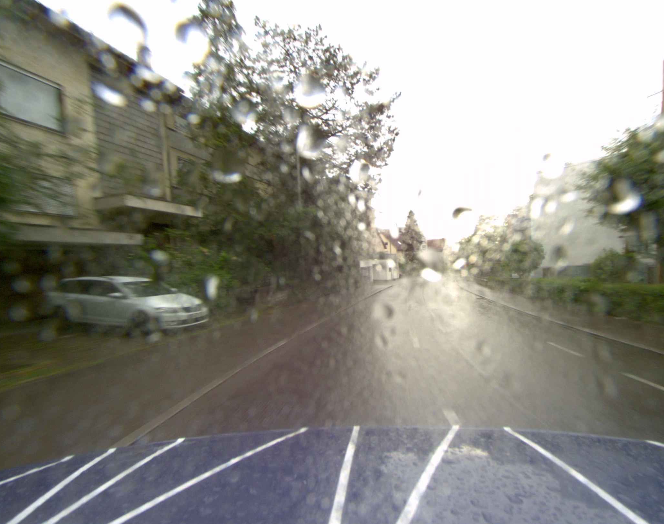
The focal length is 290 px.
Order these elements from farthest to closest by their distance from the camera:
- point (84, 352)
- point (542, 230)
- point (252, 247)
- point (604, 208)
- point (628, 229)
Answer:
1. point (542, 230)
2. point (252, 247)
3. point (604, 208)
4. point (628, 229)
5. point (84, 352)

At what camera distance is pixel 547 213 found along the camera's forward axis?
24.3 metres

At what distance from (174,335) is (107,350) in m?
1.61

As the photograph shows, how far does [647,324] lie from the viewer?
7086mm

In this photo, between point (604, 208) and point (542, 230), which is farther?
point (542, 230)

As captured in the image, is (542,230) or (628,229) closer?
(628,229)

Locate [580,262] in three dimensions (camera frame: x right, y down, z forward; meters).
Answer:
(20.68, 0.02, 22.54)

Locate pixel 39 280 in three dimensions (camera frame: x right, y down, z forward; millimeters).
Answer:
(-9279, 630, 10268)

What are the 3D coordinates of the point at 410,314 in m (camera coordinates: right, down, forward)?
(3.29, 2.18, 11.77)

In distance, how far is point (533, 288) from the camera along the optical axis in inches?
533

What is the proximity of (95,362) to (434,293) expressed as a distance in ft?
64.9

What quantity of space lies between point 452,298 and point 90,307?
16994 mm

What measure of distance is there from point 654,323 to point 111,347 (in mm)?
13526

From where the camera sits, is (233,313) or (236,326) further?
(233,313)

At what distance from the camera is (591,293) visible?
8.88 meters

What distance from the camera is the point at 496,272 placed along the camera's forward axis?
43528mm

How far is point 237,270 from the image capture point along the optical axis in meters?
14.7

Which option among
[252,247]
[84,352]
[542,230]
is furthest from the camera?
[542,230]

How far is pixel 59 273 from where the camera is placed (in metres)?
10.7

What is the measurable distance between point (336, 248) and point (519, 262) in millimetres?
13927

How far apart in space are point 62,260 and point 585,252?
105ft

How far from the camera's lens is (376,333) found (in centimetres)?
825

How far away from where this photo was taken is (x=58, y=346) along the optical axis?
7.46 metres
